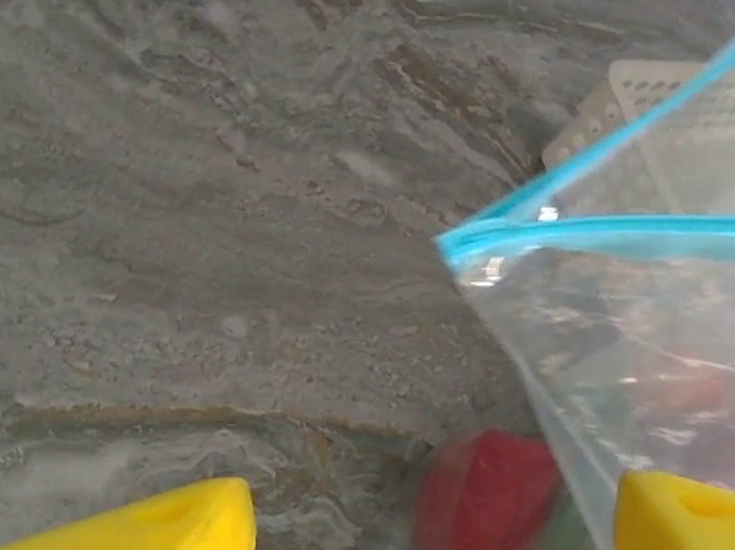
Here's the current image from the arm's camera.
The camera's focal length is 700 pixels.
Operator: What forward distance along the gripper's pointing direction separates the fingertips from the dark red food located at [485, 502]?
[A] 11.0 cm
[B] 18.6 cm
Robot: A
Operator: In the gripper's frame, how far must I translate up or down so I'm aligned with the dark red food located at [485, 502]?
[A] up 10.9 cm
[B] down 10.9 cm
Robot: B
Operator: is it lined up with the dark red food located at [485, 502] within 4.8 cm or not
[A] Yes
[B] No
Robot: B
